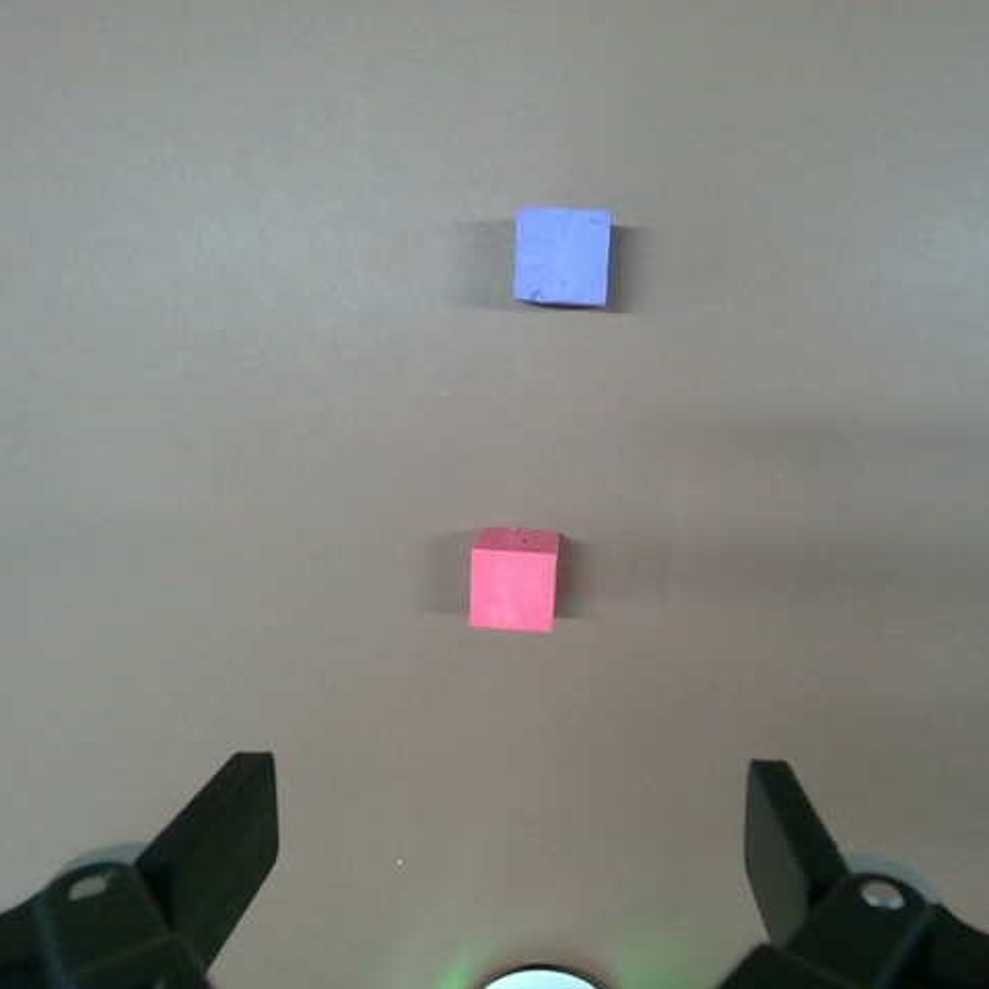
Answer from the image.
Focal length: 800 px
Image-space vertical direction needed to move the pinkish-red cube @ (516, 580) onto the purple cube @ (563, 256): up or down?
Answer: up
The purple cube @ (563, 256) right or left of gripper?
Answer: right
